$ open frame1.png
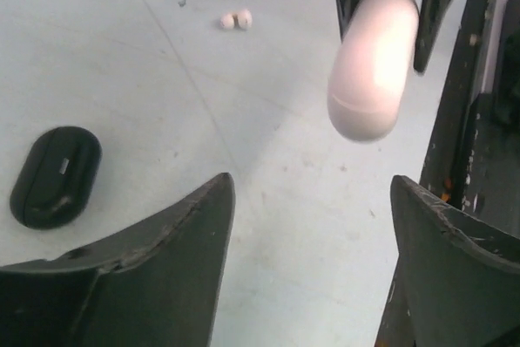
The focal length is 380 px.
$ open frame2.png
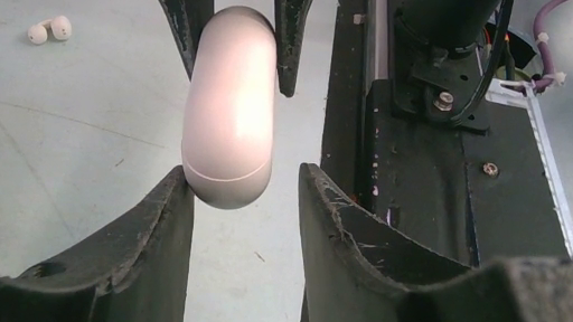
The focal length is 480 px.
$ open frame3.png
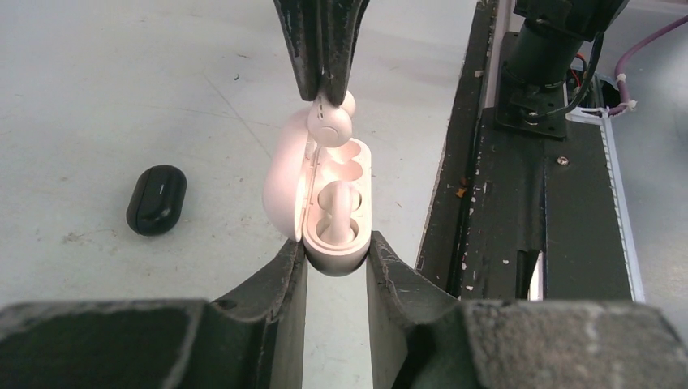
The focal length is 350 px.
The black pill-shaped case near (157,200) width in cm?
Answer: 4.0
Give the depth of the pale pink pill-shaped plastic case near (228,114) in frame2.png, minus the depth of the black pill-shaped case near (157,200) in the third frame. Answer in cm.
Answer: -15.2
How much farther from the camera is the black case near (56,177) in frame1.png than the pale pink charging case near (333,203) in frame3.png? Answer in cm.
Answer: 8.8
